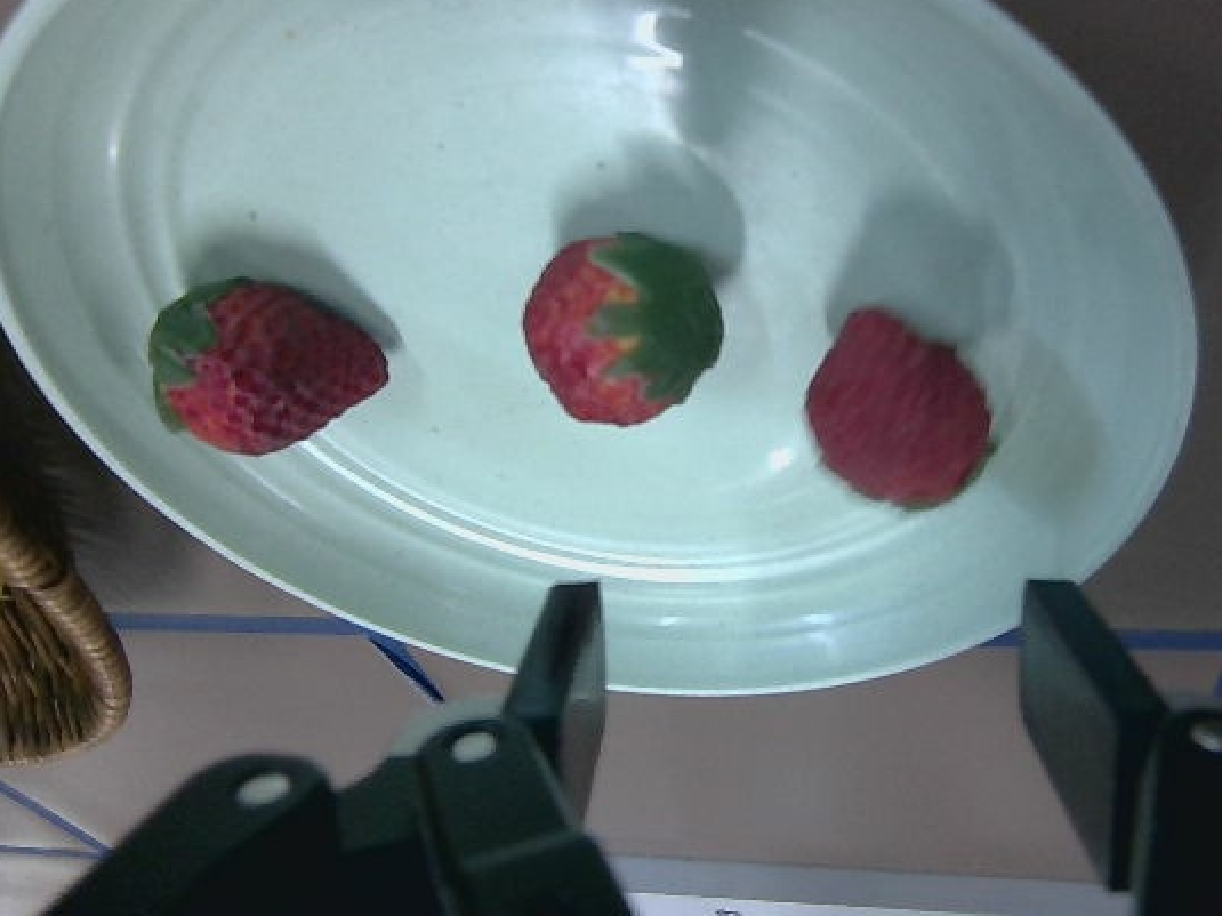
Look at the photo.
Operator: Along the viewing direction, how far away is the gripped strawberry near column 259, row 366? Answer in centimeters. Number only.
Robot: 18.2
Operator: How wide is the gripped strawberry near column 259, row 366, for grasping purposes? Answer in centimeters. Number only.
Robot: 3.3
